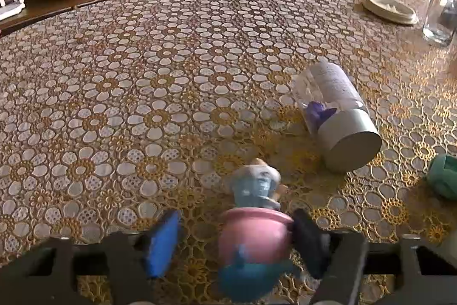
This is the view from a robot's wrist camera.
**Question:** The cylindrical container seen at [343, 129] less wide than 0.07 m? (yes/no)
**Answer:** Yes.

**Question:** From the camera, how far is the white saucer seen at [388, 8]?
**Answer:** Approximately 37.3 cm.

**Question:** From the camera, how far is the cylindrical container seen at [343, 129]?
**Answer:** Approximately 17.3 cm.

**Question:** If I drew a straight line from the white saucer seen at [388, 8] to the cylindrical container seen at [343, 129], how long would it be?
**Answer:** Approximately 30.2 cm.

